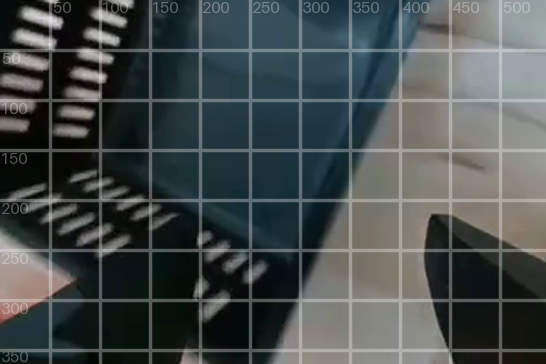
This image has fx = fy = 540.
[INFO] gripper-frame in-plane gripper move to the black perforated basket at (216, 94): Left: 2.6 centimeters and up: 0.6 centimeters
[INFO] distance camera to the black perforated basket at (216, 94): 19.0 centimeters
